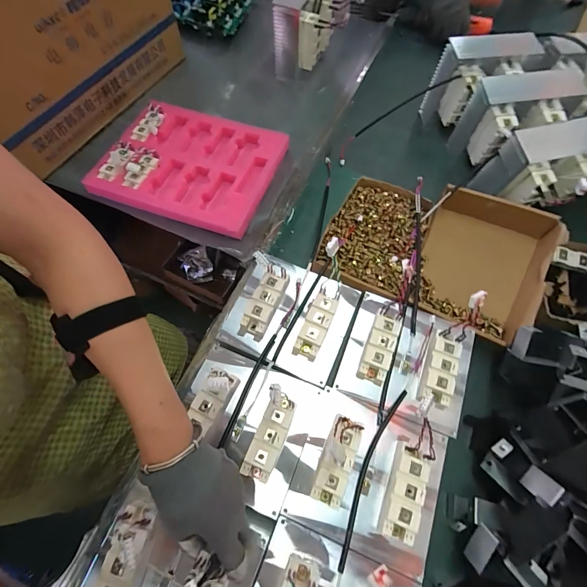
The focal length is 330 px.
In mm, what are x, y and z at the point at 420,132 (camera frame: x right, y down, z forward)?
(278, -352, 711)

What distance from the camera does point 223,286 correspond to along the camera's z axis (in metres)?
0.980

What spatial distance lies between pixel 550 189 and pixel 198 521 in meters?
0.635

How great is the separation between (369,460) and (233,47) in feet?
3.241

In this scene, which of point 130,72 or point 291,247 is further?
point 130,72

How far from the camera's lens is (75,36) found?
1.912 ft

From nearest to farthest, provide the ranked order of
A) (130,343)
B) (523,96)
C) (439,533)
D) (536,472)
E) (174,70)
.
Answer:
(130,343)
(536,472)
(439,533)
(523,96)
(174,70)

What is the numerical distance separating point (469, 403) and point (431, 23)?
89.5 cm

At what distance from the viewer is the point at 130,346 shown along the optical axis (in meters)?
0.288

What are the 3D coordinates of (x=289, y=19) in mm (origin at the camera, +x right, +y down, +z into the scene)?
(-8, -571, 680)

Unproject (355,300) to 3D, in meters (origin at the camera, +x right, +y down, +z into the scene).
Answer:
(0.090, 0.010, 0.474)

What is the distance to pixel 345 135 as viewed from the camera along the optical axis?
682 millimetres

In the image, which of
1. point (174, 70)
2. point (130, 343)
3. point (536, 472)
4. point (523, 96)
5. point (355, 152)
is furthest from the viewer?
point (174, 70)

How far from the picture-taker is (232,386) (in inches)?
15.54

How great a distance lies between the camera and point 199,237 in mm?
586

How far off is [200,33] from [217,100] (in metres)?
0.197

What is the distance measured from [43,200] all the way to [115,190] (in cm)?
38.5

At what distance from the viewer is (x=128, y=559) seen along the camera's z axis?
0.250m

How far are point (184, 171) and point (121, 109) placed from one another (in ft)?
0.912

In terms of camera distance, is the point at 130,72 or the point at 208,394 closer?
the point at 208,394

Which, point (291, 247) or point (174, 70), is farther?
point (174, 70)

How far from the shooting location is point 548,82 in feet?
1.713

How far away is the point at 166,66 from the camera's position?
0.768m
